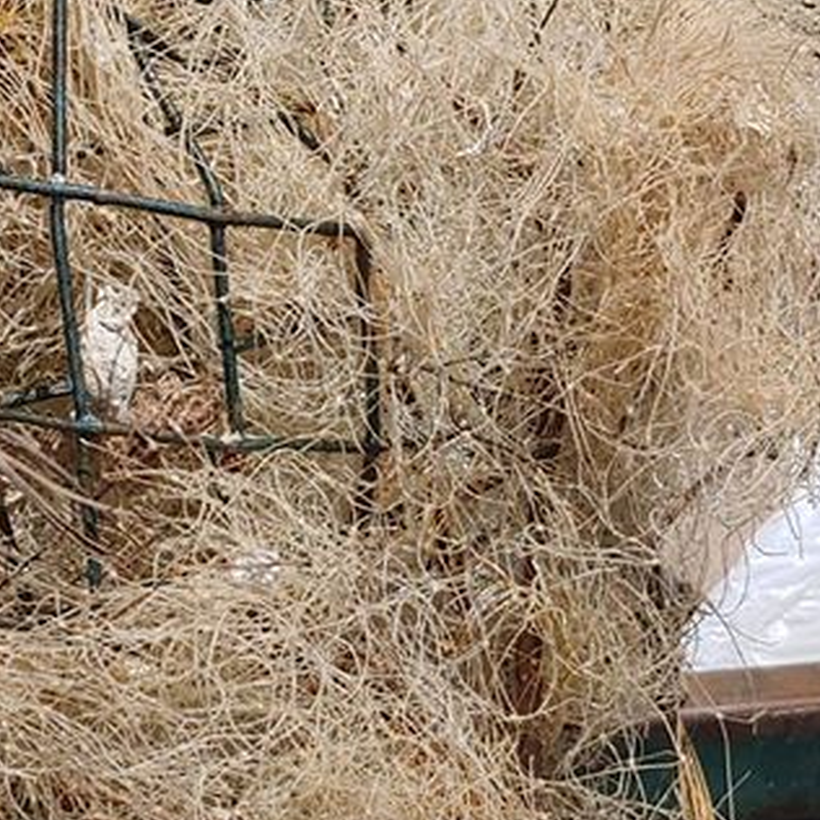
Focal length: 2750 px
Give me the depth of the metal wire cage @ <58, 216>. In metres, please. Approx. 0.694m
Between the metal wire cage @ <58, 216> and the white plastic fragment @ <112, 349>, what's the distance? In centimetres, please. Approx. 3.9cm
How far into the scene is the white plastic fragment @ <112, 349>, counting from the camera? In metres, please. Approx. 0.712m
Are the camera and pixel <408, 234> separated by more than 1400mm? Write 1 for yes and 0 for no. 0
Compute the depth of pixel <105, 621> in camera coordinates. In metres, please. Approx. 0.716m
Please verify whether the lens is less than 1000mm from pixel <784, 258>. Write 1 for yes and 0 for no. 1
